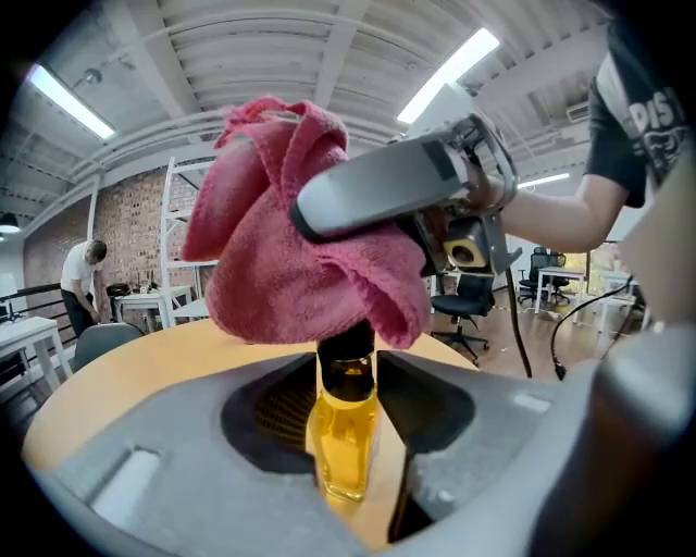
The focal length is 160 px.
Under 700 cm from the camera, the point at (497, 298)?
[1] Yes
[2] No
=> 1
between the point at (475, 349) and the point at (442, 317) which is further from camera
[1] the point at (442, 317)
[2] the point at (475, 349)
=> 1
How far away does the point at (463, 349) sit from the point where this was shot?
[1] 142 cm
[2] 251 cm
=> 1
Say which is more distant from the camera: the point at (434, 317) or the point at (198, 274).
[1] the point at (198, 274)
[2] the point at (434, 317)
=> 2
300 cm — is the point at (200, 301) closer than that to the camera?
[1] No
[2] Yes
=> 2
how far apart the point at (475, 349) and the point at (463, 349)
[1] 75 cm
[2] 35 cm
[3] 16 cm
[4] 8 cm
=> 3
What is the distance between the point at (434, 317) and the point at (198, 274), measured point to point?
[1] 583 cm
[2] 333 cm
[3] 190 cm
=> 2
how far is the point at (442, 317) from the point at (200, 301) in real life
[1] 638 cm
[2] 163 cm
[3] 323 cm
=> 3
